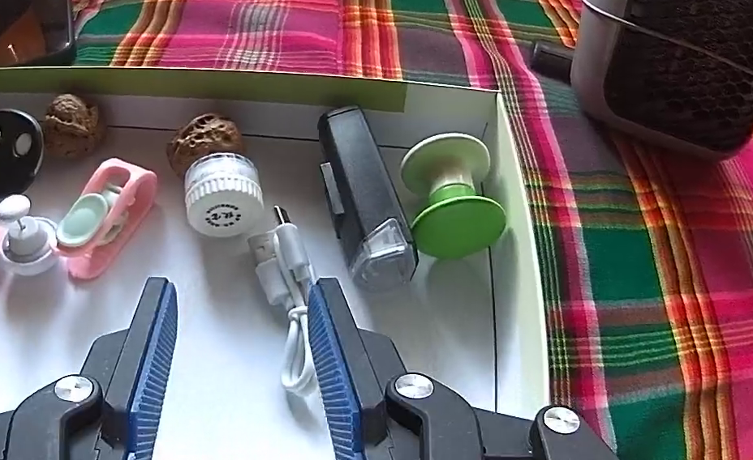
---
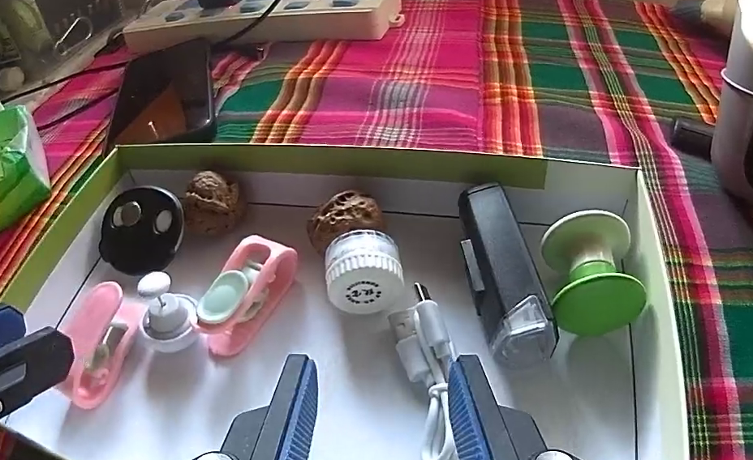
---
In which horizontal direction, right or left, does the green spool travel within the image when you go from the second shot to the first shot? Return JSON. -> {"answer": "left"}
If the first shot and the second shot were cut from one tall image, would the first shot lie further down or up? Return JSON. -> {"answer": "down"}
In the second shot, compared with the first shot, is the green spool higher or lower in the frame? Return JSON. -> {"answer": "lower"}
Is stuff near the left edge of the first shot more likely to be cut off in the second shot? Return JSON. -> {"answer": "no"}
